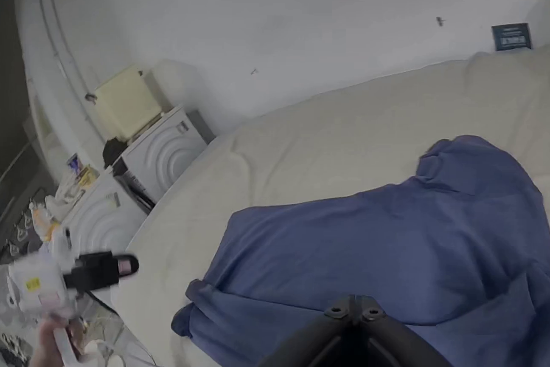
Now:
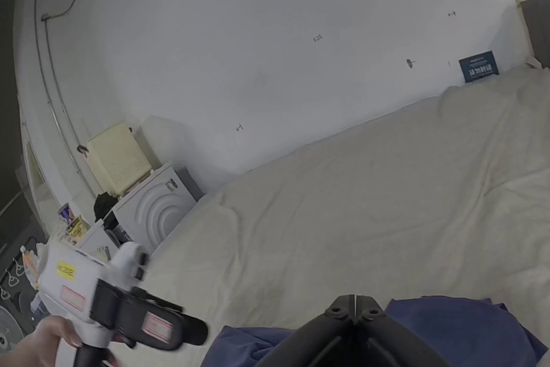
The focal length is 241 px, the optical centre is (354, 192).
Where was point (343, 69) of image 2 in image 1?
[369, 18]
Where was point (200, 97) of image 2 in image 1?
[215, 39]
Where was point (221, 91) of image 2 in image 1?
[237, 33]
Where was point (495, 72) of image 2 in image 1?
[528, 45]
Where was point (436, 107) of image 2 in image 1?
[464, 72]
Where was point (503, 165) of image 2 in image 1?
[526, 154]
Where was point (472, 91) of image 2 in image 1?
[503, 63]
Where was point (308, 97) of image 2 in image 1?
[329, 45]
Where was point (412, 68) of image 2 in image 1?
[442, 27]
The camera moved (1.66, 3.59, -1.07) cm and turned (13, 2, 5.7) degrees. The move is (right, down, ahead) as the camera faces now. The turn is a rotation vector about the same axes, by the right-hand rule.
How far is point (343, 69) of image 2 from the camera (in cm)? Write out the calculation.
Same point in image 1: (369, 18)
Lens distortion: too large to triangulate
Depth: about 103.3 cm
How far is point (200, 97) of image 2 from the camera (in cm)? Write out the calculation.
Same point in image 1: (215, 39)
Lens distortion: too large to triangulate
Depth: about 118.9 cm
